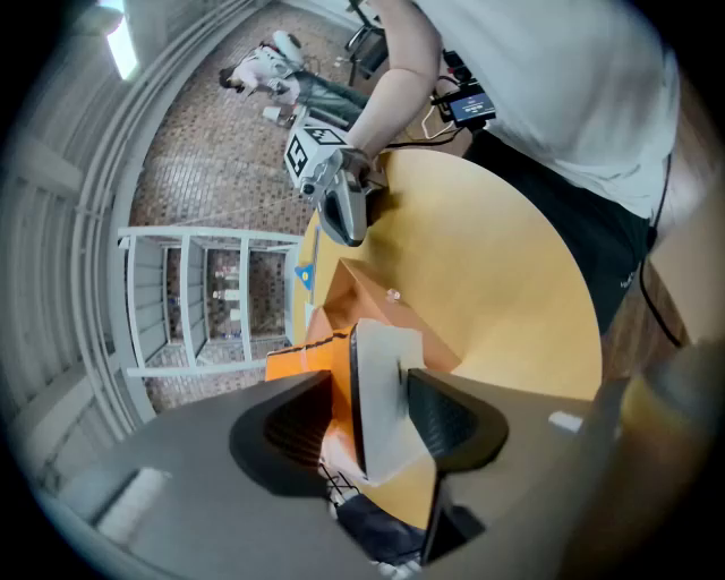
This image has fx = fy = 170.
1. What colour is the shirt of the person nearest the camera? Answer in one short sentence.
The shirt is white.
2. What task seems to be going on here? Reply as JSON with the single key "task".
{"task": "using a gripper to handle an orange and white item by an open box on a round table"}
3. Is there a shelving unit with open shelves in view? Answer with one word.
Yes
4. Given point (356,192) and the spot at (380,386), return the one closer to the camera.
Looks like the spot at (380,386).
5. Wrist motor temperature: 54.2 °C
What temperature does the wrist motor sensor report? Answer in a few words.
54.2 °C
6. How much farther than point (455,236) is point (320,249) from the camera, in cm?
Roughly 29.9 centimeters.
